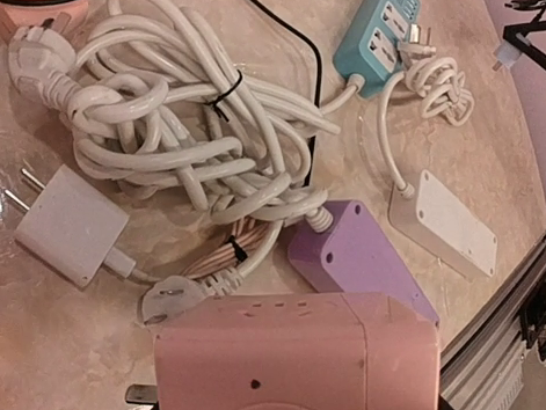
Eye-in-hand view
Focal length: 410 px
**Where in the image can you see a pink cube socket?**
x=292, y=397

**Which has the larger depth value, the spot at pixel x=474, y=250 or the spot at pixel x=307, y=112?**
the spot at pixel x=474, y=250

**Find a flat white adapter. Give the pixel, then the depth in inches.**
x=70, y=225, 6.7in

